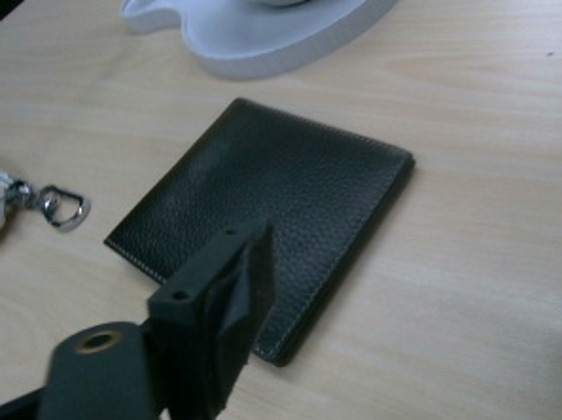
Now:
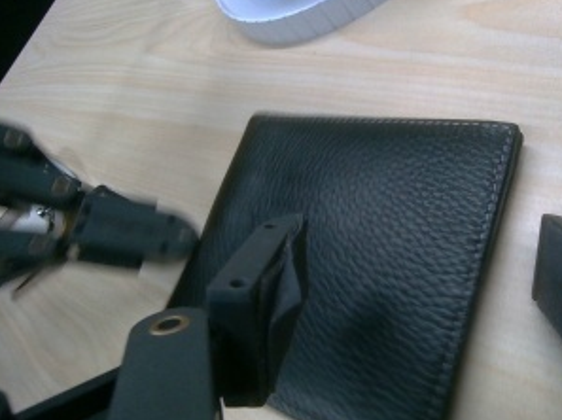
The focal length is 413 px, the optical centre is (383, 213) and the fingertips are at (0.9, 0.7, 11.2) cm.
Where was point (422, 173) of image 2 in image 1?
[340, 169]
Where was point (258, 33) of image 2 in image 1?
[220, 68]
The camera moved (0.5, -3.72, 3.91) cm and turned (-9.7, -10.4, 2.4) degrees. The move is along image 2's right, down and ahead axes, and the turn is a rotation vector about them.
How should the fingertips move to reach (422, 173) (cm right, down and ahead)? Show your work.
In image 1: (340, 169)
Lens distortion: small
Without the rotation = (340, 169) rotated by (9.7, 10.4, -2.4) degrees = (412, 97)
Shift in y = 97 - 173 = -76 px
Pixels from centre = 97 - 213 = -116 px
Depth = (focal length × move down - pixels from centre × move ahead) / shift = (413 × (-3.72) - (-116) × 3.91) / (-76) = (-1536.36 - (-453.56)) / (-76) = -1082.8 / (-76) = 14.2 cm
Right of the camera = (x - centre x) × depth / focal length = (422 - 383) × 14.2 / 413 = 1.3 cm
Down from the camera = (y - centre y) × depth / focal length = (173 - 213) × 14.2 / 413 = -1.4 cm
From the fingertips = (right, down, depth) - fingertips = (1.3, -1.4, 14.2) - (0.9, 0.7, 11.2) = (0.4, -2.1, 3.0) cm
Between the fingers? no
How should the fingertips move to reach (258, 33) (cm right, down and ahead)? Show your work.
In image 1: (220, 68)
Lens distortion: small
Without the rotation = (220, 68) rotated by (9.7, 10.4, -2.4) degrees = (286, 0)
Shift in y = 0 - 33 = -33 px
Pixels from centre = 0 - 213 = -213 px
Depth = (focal length × move down - pixels from centre × move ahead) / shift = (413 × (-3.72) - (-213) × 3.91) / (-33) = (-1536.36 - (-832.83)) / (-33) = -703.53 / (-33) = 21.3 cm
Right of the camera = (x - centre x) × depth / focal length = (258 - 383) × 21.3 / 413 = -6.4 cm
Down from the camera = (y - centre y) × depth / focal length = (33 - 213) × 21.3 / 413 = -9.3 cm
From the fingertips = (right, down, depth) - fingertips = (-6.4, -9.3, 21.3) - (0.9, 0.7, 11.2) = (-7.3, -10.0, 10.1) cm
Between the fingers? no
